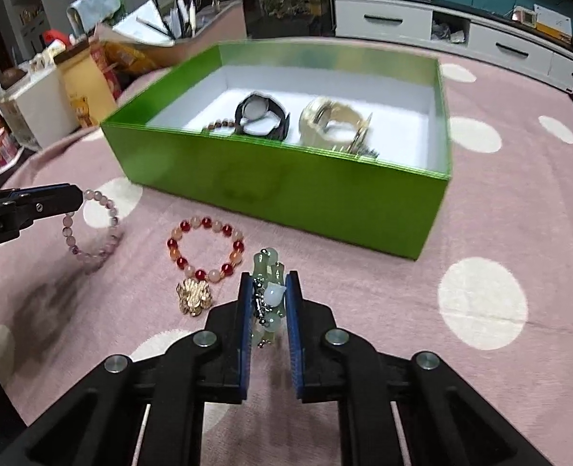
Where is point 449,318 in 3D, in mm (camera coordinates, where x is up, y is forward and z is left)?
(-55, 160, -102)

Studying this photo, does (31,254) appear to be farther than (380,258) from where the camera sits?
Yes

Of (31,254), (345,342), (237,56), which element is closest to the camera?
(345,342)

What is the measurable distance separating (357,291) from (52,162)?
43.7cm

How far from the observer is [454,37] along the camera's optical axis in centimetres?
128.3

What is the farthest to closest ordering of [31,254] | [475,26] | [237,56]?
[475,26] > [237,56] > [31,254]

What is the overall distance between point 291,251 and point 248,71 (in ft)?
0.867

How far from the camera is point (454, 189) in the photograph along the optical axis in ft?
0.734

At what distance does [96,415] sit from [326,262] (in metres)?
0.165

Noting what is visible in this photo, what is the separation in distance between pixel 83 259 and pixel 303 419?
211mm

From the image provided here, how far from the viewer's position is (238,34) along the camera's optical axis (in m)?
0.488

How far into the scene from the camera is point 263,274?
14.2 cm

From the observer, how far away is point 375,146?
0.265 metres

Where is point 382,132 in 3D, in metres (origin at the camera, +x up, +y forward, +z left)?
(0.100, 0.278, -0.098)

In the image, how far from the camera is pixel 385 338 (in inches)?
6.27

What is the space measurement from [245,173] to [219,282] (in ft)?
0.244

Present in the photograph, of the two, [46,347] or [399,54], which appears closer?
[46,347]

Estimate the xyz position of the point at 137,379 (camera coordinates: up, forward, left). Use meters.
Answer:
(-0.041, 0.066, 0.040)

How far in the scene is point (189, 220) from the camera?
0.230m

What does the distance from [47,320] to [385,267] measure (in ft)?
0.871

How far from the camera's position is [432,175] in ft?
0.434

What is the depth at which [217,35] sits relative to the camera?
44.5 cm
